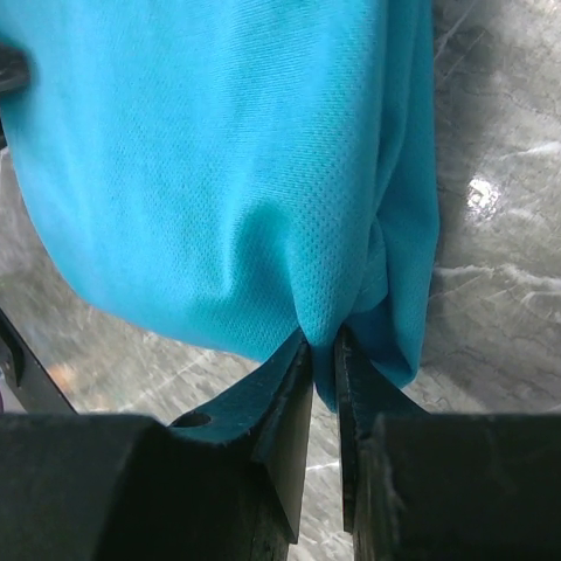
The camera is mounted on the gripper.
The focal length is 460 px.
the teal cloth at (215, 153) lateral position vs fingertips (centimetres):
3 left
forward distance from fingertips along the tool axis to the teal cloth at (215, 153) (centimetres):
4
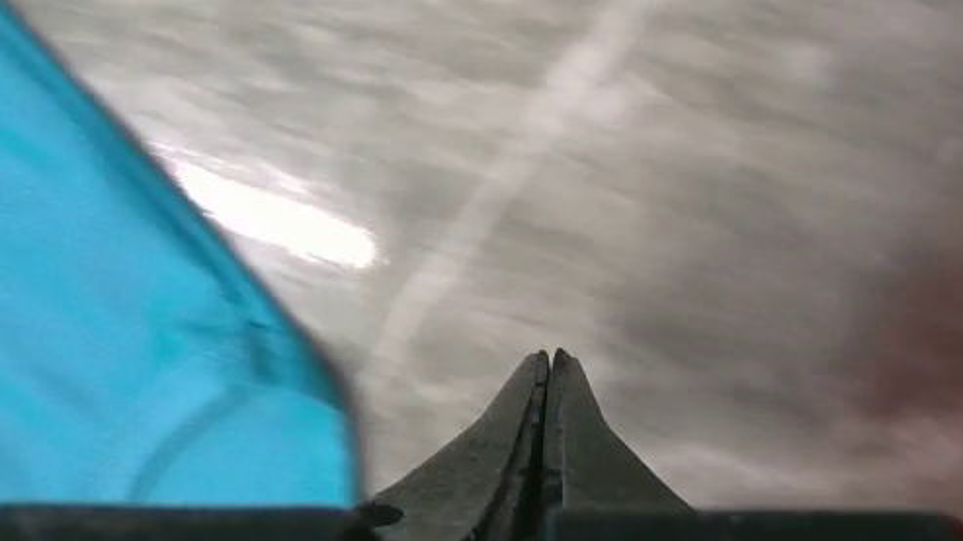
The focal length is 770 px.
the teal shirt at (96, 321) lateral position vs fingertips (centimetres):
11 left
forward distance from fingertips along the tool axis to the teal shirt at (96, 321) (centimetres):
2
